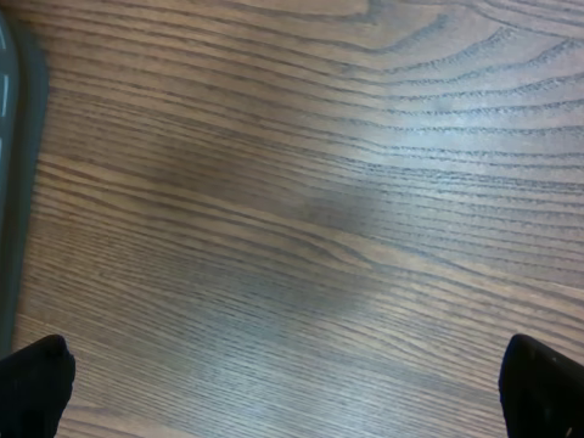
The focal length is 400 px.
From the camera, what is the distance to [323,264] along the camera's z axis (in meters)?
0.232

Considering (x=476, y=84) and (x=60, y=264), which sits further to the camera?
(x=60, y=264)

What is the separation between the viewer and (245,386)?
251mm

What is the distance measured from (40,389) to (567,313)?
25.4cm

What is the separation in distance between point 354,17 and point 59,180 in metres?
0.196

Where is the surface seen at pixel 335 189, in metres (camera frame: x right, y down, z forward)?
(0.024, -0.017, 0.224)

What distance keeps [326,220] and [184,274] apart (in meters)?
0.093

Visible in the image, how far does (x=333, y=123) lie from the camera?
8.57 inches

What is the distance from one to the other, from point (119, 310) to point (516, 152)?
250 mm

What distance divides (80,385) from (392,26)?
296mm

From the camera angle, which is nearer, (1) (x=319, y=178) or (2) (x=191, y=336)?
(1) (x=319, y=178)

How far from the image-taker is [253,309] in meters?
0.241

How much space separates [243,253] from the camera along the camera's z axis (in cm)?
23.5

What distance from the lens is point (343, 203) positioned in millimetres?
225

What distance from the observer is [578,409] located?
0.234 feet

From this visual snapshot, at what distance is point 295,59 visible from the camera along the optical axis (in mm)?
213

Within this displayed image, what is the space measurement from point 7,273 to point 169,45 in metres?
0.174

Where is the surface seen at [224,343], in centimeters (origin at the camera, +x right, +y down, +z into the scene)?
(-4.3, 7.9, 24.6)

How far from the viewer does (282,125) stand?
0.220m

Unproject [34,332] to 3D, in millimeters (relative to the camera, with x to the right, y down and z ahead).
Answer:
(-176, 78, 256)

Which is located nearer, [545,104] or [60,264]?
[545,104]
